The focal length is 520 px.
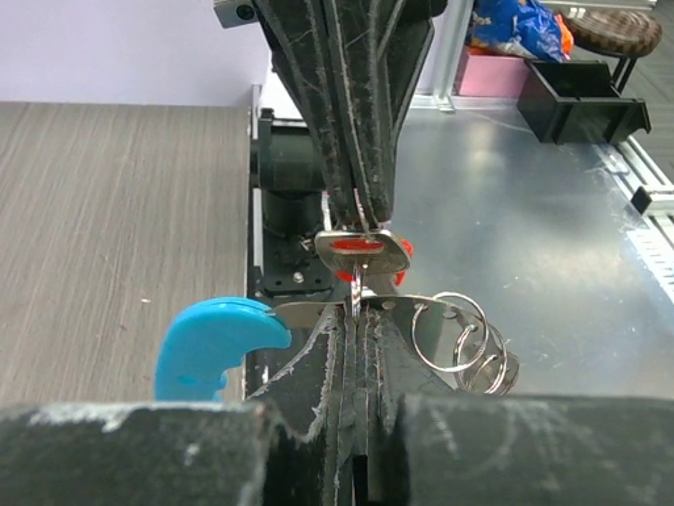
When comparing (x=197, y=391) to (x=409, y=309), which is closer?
(x=409, y=309)

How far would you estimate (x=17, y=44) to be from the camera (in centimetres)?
69.7

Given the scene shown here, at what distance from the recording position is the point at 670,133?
2.338 metres

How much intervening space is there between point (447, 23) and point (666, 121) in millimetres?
2243

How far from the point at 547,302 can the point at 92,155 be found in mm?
573

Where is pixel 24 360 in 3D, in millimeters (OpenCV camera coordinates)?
(-272, 94, 463)

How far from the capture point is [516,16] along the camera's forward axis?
72.9 cm

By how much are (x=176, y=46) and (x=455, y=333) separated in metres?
0.693

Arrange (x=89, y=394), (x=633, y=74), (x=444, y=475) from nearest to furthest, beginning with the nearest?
1. (x=444, y=475)
2. (x=89, y=394)
3. (x=633, y=74)

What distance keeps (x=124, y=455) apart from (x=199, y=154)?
68.0cm

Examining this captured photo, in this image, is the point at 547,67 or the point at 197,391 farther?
the point at 547,67

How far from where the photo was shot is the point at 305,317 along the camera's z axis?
0.161m

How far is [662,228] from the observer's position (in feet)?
2.101

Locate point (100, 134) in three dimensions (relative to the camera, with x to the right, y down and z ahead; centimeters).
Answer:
(-30.9, -15.5, 69.4)

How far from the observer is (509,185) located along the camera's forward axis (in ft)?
2.225

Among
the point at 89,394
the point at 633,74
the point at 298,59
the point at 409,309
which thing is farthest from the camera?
the point at 633,74

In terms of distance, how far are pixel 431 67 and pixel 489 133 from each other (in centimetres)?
14.0

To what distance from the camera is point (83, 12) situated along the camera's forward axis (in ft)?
2.222

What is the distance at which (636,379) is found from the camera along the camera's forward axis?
19.07 inches

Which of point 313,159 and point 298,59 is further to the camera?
point 313,159

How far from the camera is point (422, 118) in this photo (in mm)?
775

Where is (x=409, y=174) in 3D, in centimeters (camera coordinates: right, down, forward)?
(9.6, -10.4, 67.8)

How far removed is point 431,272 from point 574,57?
1.435 meters
